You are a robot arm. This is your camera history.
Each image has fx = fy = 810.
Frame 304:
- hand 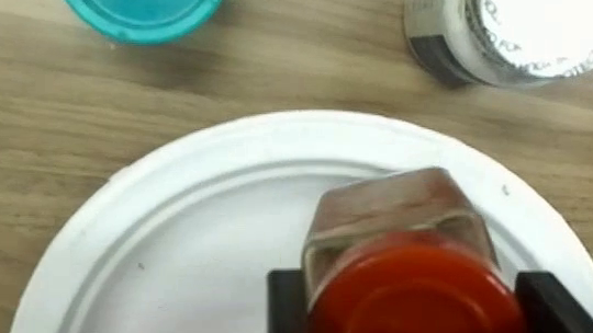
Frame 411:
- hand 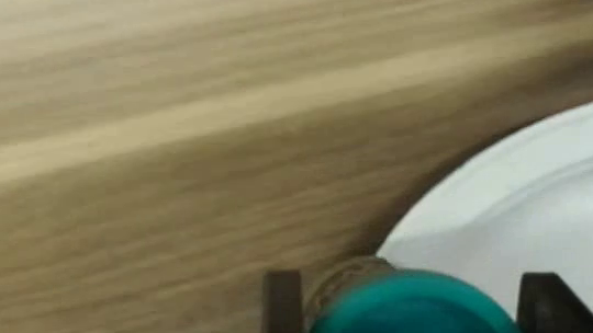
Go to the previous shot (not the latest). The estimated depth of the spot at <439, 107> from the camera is twenty-nine centimetres.
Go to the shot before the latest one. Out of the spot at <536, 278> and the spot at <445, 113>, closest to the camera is the spot at <536, 278>.
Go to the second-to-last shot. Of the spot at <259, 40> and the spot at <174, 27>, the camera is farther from the spot at <259, 40>.
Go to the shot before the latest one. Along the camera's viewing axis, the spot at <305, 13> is twenty-eight centimetres out.
